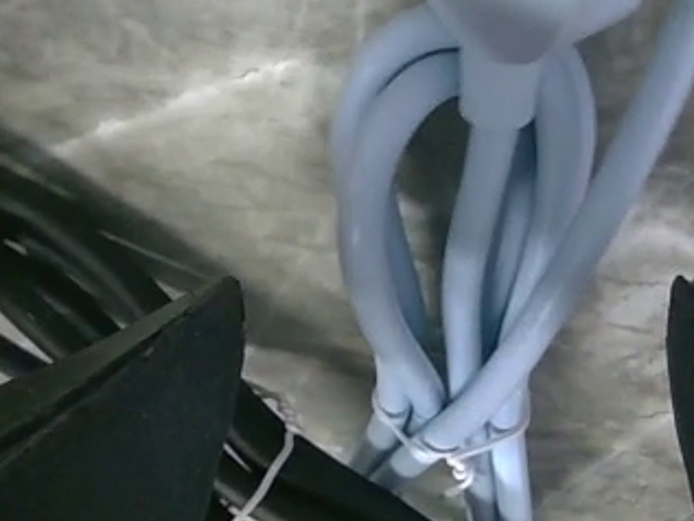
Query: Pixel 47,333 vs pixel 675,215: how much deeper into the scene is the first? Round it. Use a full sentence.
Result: The difference in camera distance, pixel 47,333 minus pixel 675,215, is 3 centimetres.
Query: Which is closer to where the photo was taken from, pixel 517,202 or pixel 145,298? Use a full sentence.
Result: Depth-wise, of pixel 517,202 and pixel 145,298, the nearer is pixel 517,202.
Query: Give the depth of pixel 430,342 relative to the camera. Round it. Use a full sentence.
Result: The depth of pixel 430,342 is 17 centimetres.
